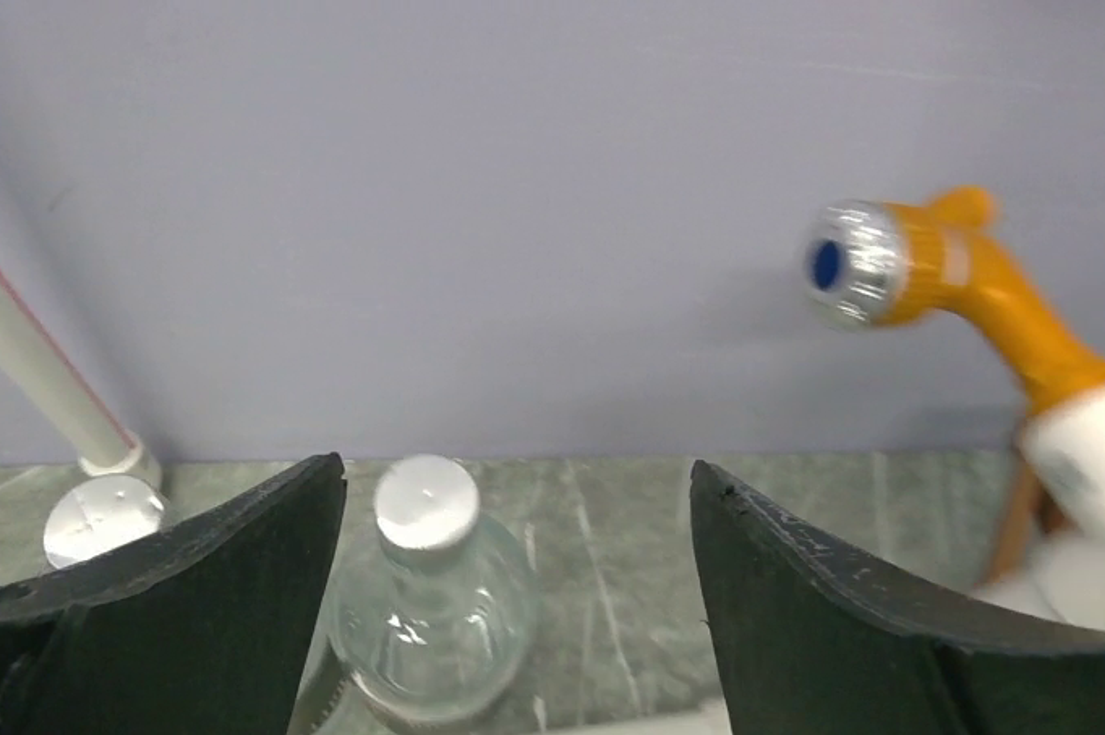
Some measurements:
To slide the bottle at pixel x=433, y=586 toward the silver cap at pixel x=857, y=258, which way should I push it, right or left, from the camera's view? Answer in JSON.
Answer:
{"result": "right"}
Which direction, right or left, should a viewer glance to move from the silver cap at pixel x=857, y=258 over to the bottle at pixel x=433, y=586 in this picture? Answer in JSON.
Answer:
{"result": "left"}
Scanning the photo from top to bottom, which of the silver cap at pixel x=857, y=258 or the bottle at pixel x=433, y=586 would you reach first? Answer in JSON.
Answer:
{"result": "the silver cap"}
